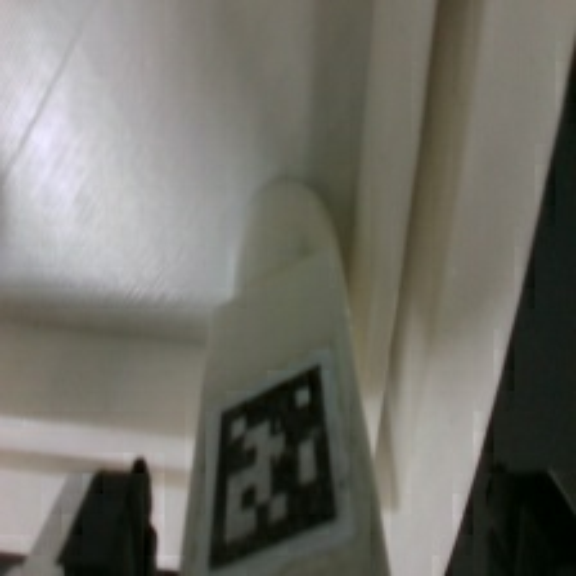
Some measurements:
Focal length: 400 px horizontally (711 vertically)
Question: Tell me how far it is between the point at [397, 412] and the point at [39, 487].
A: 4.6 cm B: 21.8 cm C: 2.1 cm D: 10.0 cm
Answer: D

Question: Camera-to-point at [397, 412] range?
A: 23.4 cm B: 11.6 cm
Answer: B

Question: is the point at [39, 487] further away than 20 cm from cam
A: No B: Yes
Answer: A

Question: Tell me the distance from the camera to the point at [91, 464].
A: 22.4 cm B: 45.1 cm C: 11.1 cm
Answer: C

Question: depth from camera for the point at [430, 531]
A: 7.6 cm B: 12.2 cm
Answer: B

